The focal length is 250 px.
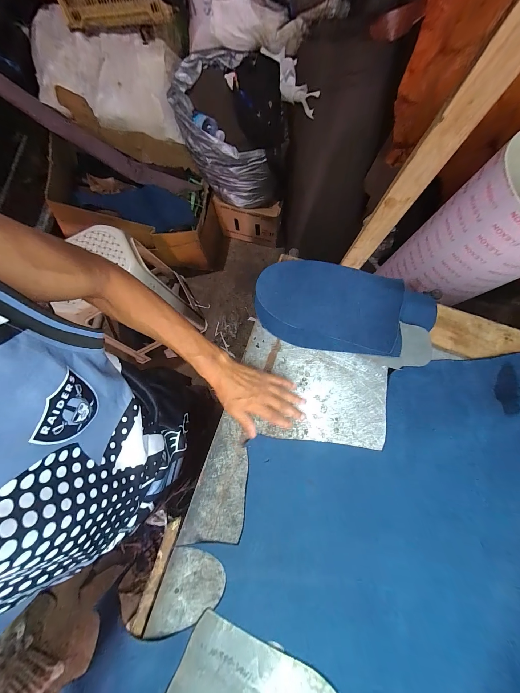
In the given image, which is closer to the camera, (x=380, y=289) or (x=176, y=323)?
(x=176, y=323)

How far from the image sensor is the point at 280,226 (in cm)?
134.7

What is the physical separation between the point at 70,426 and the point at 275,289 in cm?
38.6

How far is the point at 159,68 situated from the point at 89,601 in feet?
7.79

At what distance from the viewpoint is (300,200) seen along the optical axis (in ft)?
3.99

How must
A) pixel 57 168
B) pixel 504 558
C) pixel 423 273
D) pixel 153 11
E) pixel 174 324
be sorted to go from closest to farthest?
1. pixel 174 324
2. pixel 504 558
3. pixel 423 273
4. pixel 153 11
5. pixel 57 168

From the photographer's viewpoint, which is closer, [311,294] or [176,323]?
[176,323]

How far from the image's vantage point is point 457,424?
49.3cm

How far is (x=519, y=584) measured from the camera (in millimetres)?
426

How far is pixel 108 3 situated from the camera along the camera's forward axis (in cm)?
94.8

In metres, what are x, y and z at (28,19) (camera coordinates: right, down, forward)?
(-0.926, -1.309, 1.004)

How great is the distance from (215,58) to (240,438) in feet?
4.52

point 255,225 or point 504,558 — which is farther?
point 255,225

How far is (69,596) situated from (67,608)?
0.133 ft

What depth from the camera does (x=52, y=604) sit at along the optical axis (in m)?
1.16

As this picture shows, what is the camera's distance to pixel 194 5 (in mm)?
884

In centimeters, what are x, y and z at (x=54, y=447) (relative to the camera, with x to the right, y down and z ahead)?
(-18.6, 9.1, 22.7)

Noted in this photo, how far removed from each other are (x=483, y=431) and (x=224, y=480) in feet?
1.64

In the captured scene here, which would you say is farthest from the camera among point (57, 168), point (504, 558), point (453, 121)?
point (57, 168)

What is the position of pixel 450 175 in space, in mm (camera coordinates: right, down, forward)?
(688, -617, 908)

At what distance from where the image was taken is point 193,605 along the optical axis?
41.4 cm

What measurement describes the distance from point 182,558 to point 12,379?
0.42m

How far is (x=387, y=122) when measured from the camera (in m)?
0.98
